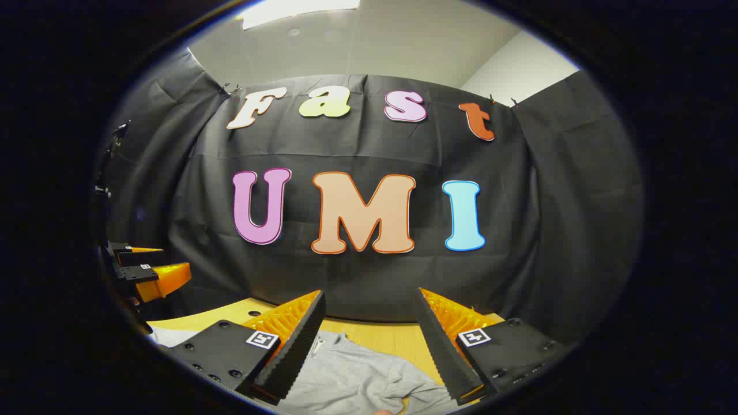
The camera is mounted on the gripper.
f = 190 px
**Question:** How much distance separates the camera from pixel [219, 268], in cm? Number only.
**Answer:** 56.9

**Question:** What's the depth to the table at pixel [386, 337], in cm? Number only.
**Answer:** 48.5

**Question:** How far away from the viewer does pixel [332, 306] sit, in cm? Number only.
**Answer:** 60.2

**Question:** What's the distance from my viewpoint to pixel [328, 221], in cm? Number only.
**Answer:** 62.0

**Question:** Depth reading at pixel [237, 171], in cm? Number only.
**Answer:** 61.5

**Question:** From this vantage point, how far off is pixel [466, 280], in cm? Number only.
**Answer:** 57.6

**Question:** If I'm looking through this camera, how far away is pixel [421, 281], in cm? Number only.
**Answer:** 59.0

